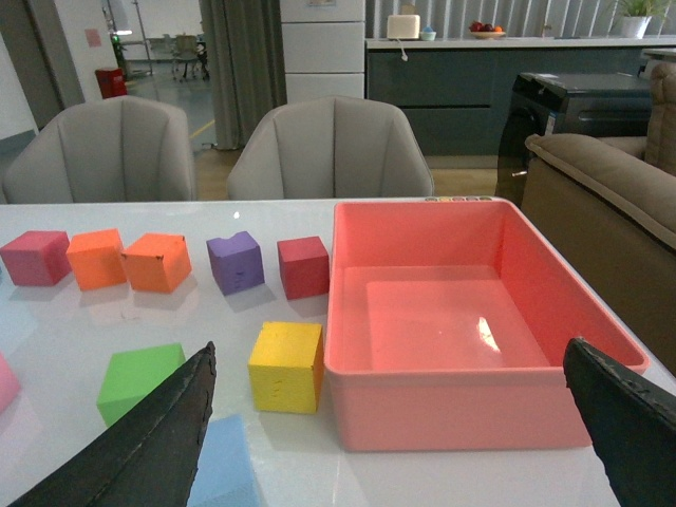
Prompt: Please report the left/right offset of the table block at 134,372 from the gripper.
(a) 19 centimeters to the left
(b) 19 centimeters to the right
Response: (a) 19 centimeters to the left

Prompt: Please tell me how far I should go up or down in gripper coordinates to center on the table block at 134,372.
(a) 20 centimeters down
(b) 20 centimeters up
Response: (a) 20 centimeters down

